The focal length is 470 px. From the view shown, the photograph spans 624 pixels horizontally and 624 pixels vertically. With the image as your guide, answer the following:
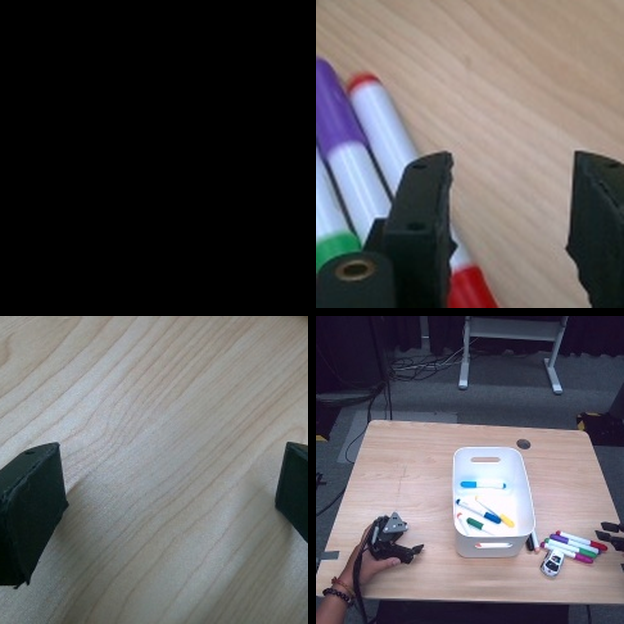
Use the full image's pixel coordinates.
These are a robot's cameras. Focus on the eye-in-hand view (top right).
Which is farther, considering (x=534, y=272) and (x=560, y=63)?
(x=560, y=63)

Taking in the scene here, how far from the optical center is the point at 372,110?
178 millimetres

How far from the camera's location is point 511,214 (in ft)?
0.576

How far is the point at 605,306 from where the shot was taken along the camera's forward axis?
0.078 meters

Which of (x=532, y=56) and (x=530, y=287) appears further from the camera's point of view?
(x=532, y=56)

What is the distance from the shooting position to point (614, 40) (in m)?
0.221

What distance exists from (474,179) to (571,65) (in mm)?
73

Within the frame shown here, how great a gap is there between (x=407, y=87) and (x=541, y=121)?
0.059 metres

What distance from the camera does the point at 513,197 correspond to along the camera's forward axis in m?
0.179

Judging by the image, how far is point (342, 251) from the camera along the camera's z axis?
6.03 inches

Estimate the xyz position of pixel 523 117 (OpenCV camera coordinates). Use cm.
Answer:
(2.3, -1.5, 19.7)

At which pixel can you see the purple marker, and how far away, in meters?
(340,143), 0.170 meters

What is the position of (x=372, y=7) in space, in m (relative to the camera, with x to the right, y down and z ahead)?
(-0.046, -0.070, 0.223)

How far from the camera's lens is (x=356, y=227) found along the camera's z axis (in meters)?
0.163

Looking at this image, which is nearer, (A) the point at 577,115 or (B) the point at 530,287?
(B) the point at 530,287

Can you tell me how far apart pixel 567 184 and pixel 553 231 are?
0.068 ft

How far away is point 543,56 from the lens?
213 millimetres

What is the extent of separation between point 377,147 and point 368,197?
20 mm
